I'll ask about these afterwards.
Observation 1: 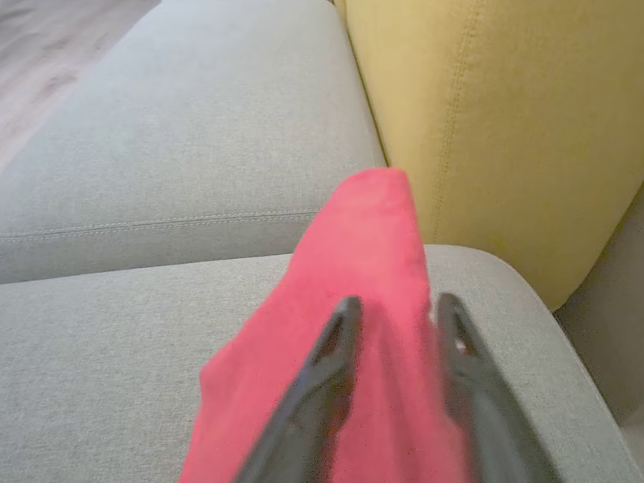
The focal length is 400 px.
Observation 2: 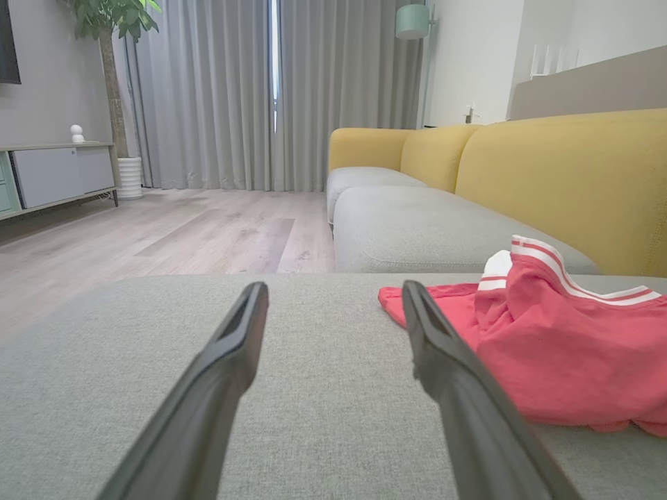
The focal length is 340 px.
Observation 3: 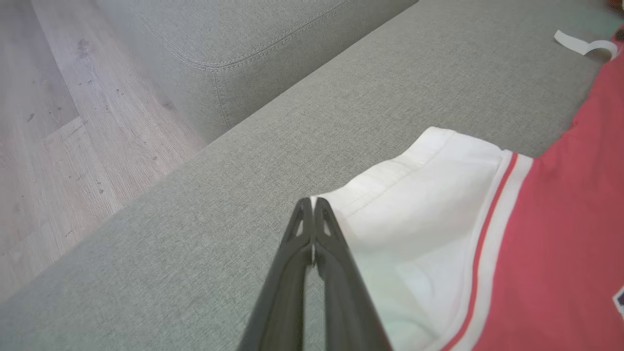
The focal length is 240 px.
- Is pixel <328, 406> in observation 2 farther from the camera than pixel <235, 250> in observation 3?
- yes
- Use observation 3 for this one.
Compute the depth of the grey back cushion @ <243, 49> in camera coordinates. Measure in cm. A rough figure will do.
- about 33cm
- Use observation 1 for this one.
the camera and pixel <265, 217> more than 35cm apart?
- yes
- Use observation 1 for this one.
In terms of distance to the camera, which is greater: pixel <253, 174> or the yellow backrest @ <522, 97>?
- pixel <253, 174>
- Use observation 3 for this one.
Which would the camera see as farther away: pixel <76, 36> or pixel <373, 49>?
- pixel <76, 36>
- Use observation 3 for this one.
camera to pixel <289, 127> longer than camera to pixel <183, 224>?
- yes
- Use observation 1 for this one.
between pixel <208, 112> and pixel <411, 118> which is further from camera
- pixel <208, 112>
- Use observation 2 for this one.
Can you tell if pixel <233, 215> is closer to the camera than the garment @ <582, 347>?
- no
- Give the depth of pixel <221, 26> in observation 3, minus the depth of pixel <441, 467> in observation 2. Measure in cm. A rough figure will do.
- 13cm
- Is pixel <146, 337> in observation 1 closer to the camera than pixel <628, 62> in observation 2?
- yes
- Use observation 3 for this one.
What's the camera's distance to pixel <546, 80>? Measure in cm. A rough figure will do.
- about 22cm
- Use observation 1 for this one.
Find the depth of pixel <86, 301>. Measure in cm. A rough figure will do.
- about 39cm
